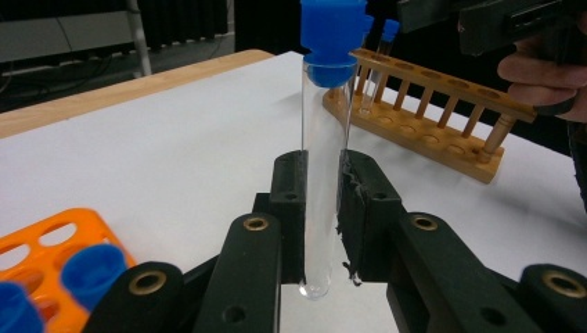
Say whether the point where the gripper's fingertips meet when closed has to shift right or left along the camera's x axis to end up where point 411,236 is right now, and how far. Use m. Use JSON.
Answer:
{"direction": "right", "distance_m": 0.017}

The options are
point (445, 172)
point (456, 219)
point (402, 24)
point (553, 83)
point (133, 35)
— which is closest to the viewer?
point (553, 83)

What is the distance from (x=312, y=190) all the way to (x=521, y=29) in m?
0.151

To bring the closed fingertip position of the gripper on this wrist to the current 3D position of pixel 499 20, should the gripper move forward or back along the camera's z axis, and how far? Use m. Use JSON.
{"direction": "forward", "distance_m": 0.038}

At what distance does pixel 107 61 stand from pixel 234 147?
2.029 meters

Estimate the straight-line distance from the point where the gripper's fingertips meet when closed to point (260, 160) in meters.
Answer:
0.210

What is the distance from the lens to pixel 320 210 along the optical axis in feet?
0.281

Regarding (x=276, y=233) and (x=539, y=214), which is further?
(x=539, y=214)

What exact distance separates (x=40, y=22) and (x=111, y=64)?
0.600m

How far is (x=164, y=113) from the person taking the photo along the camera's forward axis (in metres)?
0.370

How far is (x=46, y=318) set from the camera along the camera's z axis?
0.138 m

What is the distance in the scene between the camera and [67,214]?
0.180 m

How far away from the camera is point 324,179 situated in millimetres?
81

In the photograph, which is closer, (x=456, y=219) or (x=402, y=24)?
(x=402, y=24)

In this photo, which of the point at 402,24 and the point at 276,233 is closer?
the point at 276,233

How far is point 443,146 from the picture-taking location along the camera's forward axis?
351mm

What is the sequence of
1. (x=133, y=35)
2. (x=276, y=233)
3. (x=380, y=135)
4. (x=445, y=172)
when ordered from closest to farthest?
(x=276, y=233)
(x=445, y=172)
(x=380, y=135)
(x=133, y=35)

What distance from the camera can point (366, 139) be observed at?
37.1cm

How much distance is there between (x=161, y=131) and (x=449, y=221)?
0.314 meters

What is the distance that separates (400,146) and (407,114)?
0.061 metres

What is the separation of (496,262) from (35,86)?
6.853 feet

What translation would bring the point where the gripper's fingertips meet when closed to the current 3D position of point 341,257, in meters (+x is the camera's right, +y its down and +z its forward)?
(0.028, 0.063, 0.121)

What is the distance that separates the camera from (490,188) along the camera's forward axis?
1.055ft

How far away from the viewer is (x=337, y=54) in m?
0.062

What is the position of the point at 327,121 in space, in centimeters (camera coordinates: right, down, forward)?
(0.8, -1.1, 7.1)

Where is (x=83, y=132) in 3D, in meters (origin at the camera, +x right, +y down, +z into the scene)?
(-0.226, -0.037, 0.322)

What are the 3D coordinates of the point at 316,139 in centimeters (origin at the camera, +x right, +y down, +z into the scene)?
(0.6, -0.7, 7.4)
